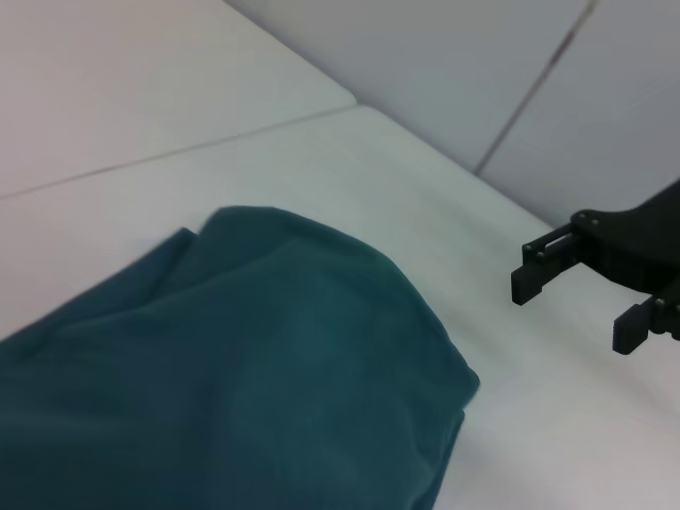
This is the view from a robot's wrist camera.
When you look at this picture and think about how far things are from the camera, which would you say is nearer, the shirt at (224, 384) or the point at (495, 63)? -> the shirt at (224, 384)
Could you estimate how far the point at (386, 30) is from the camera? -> 33.2 in
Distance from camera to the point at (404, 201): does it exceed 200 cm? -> nope
